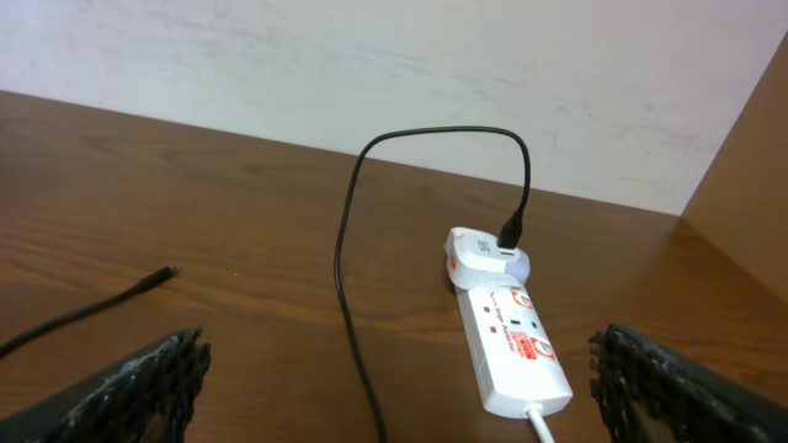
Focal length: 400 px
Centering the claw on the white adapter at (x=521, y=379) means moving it 9.2 centimetres right and 15.0 centimetres down.
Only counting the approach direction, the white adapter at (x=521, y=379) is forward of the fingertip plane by 13.9 centimetres.
